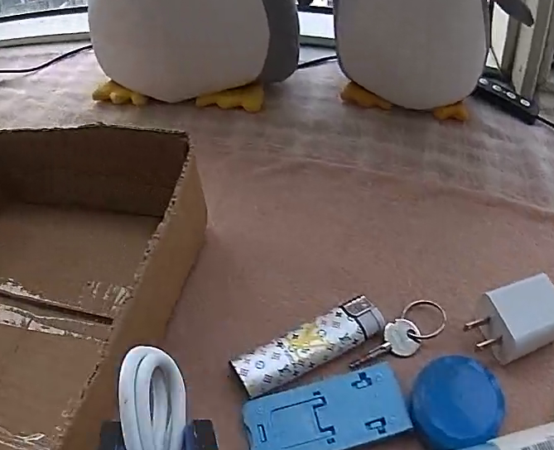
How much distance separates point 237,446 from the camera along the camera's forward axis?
222 millimetres

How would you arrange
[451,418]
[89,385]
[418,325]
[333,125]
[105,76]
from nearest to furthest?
[89,385]
[451,418]
[418,325]
[333,125]
[105,76]

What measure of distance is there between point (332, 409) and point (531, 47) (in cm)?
35.4

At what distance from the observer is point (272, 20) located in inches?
14.91

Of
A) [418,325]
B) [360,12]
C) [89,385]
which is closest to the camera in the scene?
[89,385]

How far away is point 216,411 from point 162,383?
123 mm

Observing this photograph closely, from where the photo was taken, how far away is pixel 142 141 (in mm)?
283

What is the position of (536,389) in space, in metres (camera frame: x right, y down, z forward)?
(0.143, 0.079, 0.240)

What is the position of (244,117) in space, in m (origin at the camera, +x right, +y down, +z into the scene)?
(-0.023, -0.085, 0.402)

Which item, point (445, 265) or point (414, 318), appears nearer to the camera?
point (414, 318)

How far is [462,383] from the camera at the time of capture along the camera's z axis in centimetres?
23.0

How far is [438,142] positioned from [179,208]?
0.226m

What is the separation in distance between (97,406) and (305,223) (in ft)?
0.584

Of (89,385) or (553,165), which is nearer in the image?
(89,385)

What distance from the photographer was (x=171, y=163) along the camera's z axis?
288 mm

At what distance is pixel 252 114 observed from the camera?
1.328ft

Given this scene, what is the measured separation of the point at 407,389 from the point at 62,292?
0.199m

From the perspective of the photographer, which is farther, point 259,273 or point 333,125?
point 333,125

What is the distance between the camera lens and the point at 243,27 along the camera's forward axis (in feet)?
1.222

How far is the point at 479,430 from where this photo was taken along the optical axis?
0.213 meters

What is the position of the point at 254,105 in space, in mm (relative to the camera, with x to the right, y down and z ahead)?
(-15, -96, 406)

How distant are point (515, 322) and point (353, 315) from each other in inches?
3.43

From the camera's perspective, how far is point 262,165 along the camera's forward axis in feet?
1.170
